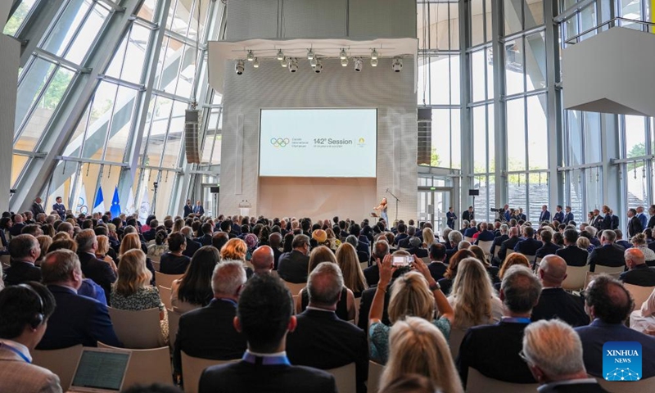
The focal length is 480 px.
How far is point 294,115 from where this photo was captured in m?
17.6

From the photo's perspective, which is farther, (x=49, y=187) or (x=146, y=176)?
(x=146, y=176)

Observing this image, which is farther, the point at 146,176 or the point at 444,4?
the point at 444,4

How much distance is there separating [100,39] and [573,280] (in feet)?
50.9

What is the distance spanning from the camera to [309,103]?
18109 mm

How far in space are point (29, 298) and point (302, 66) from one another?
17134mm

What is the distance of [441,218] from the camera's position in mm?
22062

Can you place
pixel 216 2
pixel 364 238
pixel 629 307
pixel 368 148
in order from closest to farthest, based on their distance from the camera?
1. pixel 629 307
2. pixel 364 238
3. pixel 368 148
4. pixel 216 2

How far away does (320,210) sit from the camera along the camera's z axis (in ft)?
60.1

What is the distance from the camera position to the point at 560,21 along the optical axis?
713 inches

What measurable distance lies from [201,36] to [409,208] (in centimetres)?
1206

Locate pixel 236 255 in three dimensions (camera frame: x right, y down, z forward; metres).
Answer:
(-0.97, 0.62, 5.04)

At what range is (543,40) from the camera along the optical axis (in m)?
18.8

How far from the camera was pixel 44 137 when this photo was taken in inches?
569

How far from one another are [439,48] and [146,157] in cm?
1394

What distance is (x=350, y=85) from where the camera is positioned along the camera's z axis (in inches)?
712

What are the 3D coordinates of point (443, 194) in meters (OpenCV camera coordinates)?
(5.40, -0.10, 22.14)

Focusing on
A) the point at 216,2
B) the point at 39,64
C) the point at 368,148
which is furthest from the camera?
the point at 216,2

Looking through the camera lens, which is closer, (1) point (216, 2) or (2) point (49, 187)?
(2) point (49, 187)

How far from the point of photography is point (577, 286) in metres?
6.44

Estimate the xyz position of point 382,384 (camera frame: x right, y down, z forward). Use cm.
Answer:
(17, 58, 147)

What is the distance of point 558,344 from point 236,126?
17.3 metres

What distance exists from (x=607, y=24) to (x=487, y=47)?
677 centimetres
